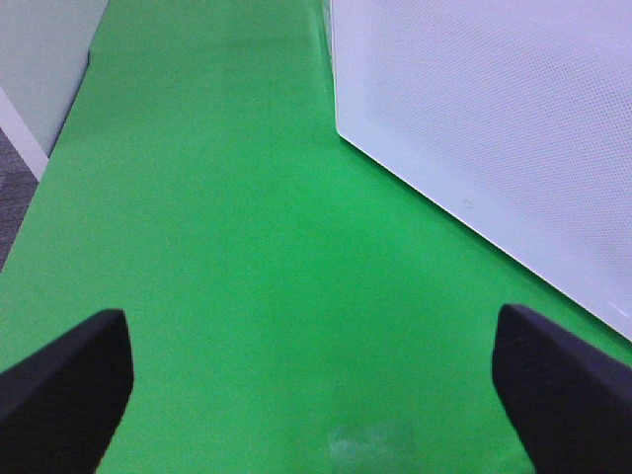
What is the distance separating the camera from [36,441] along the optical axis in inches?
3.22

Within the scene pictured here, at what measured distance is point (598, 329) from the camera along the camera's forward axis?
376 mm

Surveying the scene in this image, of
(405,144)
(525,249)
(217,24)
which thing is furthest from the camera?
(217,24)

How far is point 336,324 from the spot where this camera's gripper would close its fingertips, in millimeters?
284

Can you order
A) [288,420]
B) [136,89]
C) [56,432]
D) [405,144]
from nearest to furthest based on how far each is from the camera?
[56,432] < [288,420] < [405,144] < [136,89]

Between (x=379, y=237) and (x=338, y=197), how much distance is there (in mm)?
65

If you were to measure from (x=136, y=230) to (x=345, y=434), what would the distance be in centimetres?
28.1

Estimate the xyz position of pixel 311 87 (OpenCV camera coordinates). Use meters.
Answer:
(-0.003, -0.163, 0.620)

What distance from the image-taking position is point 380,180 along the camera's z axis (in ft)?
1.64

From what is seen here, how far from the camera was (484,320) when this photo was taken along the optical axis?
38.9cm

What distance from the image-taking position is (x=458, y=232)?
1.470 feet

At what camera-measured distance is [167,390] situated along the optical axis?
0.38 m

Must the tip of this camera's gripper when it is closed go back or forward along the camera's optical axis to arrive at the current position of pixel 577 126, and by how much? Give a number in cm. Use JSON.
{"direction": "forward", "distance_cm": 17.9}

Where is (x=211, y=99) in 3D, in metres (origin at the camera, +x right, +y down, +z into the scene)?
(-0.130, -0.148, 0.622)

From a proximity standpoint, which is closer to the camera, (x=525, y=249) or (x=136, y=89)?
(x=525, y=249)

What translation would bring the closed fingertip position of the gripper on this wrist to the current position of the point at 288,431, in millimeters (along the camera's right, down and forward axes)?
(-18, 121, 226)

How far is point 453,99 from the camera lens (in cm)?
37.2

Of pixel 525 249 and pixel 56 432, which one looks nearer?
pixel 56 432

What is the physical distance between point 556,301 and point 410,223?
0.450 ft

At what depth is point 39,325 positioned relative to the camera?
42.4cm

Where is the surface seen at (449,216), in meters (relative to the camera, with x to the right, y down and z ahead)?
(0.128, 0.001, 0.461)

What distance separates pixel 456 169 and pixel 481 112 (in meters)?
0.07

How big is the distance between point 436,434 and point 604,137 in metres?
0.22

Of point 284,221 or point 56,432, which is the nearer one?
point 56,432

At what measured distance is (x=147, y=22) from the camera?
77.3 cm

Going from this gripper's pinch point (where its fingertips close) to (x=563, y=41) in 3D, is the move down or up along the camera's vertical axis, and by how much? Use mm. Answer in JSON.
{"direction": "up", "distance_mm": 130}

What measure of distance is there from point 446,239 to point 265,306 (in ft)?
0.57
